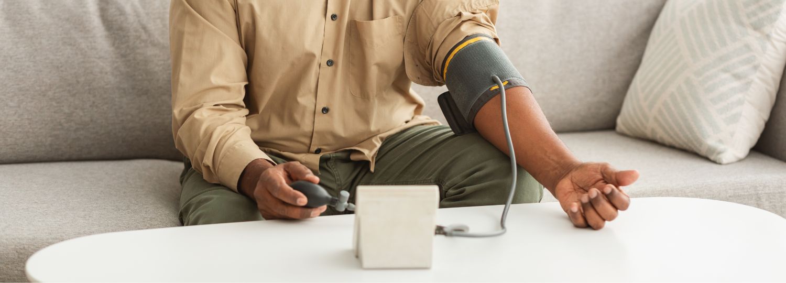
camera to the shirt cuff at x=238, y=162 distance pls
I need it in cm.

160.9

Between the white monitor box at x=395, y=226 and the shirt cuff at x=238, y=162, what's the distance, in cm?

45.8

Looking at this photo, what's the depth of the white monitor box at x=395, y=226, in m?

1.239

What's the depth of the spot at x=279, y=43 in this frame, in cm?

179.4

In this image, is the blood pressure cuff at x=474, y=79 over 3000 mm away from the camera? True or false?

False.

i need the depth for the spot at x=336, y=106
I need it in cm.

184.8

